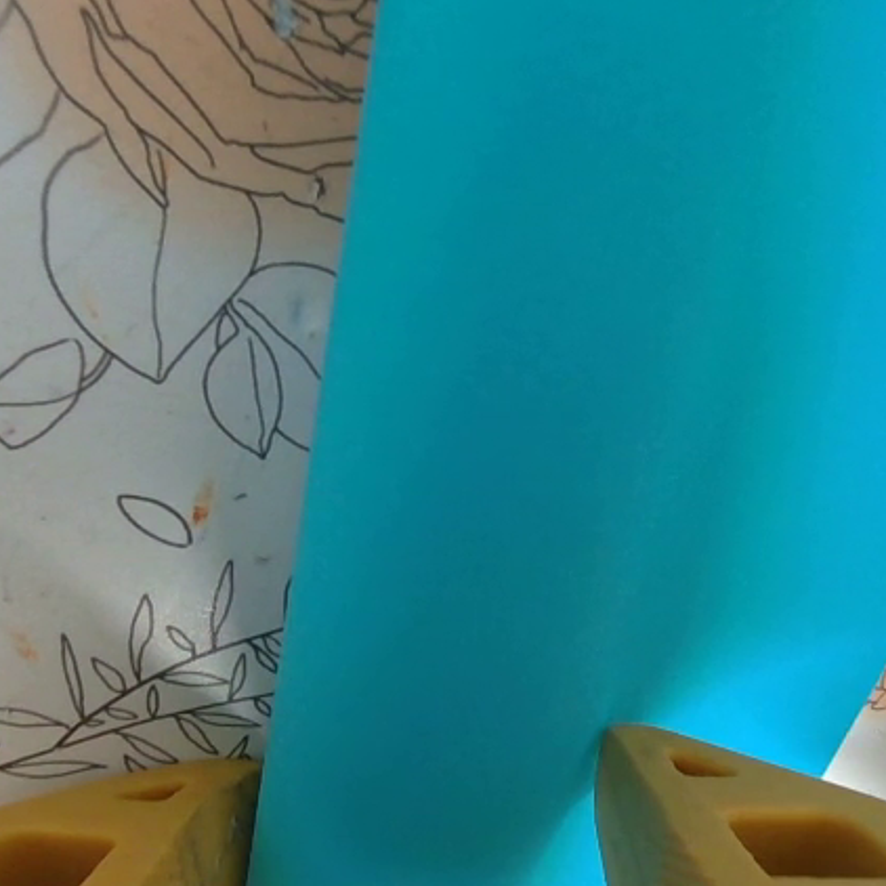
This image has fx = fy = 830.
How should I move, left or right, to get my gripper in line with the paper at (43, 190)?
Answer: Left
